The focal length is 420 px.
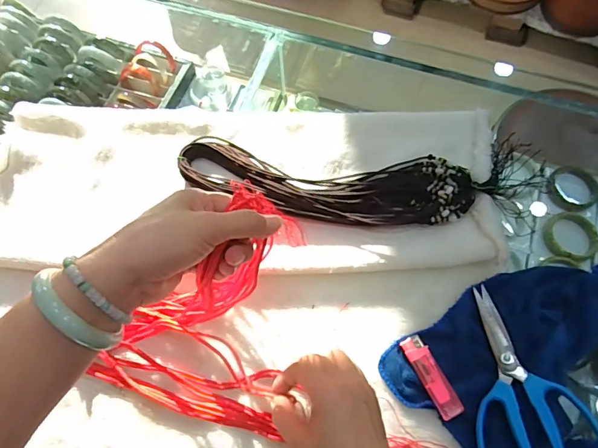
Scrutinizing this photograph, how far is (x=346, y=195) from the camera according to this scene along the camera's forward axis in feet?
1.515

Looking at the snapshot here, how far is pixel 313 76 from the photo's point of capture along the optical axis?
70.2 cm

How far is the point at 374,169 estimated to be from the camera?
484 millimetres

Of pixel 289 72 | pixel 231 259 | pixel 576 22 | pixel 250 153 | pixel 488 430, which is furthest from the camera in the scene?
pixel 576 22

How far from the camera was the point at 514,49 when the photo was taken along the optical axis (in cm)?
162.7

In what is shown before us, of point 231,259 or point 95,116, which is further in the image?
point 95,116

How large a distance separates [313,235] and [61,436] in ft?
1.044

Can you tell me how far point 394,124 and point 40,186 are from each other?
0.418m

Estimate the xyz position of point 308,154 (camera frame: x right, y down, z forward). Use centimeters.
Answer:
(1.1, -8.0, 48.8)

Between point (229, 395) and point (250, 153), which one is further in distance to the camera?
point (250, 153)

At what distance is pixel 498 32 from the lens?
1.606 metres

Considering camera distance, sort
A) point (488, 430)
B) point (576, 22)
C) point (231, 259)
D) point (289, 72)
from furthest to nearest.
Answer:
point (576, 22), point (289, 72), point (488, 430), point (231, 259)

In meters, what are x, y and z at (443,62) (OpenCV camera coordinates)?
(0.593, -0.662, 1.738)

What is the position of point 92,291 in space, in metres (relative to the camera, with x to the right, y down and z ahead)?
(-0.125, 0.041, 0.255)

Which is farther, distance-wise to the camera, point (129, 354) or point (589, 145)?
point (589, 145)

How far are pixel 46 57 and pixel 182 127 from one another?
1.120ft

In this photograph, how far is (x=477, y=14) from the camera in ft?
5.237

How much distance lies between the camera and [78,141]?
50.5cm

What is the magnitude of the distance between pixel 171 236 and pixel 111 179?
0.854ft

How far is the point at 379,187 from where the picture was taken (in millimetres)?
464

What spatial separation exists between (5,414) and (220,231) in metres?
0.162

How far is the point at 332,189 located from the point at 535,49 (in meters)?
1.546

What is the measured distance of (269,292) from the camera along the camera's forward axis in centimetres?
45.1
